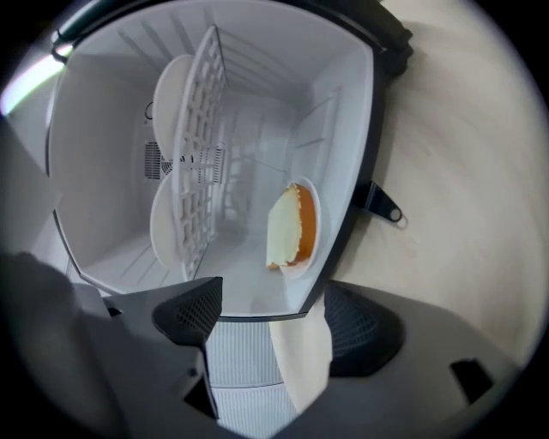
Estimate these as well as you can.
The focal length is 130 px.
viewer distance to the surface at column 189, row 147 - 12.6 centimetres.
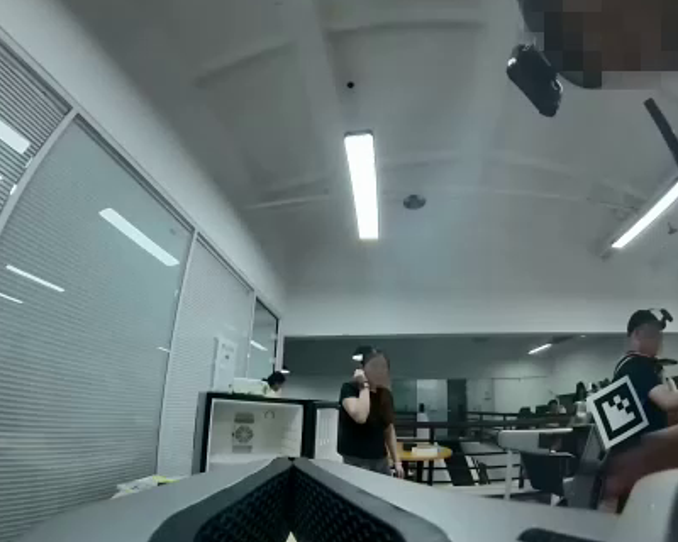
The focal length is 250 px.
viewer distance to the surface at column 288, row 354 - 388.5 centimetres.
